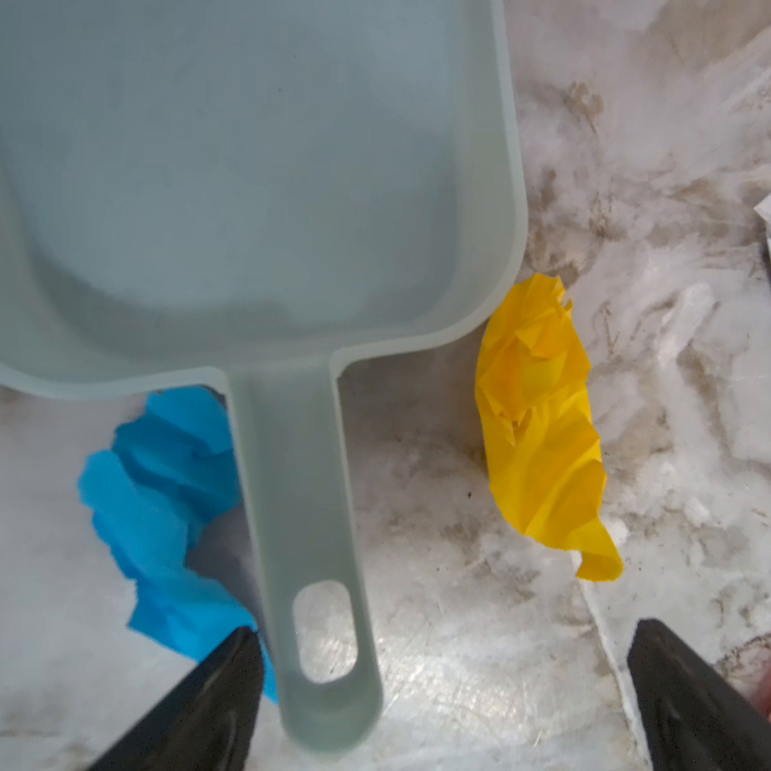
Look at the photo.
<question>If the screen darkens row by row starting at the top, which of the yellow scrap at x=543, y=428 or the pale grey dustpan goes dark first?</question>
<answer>the pale grey dustpan</answer>
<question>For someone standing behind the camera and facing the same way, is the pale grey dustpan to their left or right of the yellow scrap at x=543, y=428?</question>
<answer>left</answer>
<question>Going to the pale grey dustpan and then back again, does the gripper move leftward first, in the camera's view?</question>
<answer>yes</answer>
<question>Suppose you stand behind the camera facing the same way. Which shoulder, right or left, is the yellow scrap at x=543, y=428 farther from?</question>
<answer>left</answer>
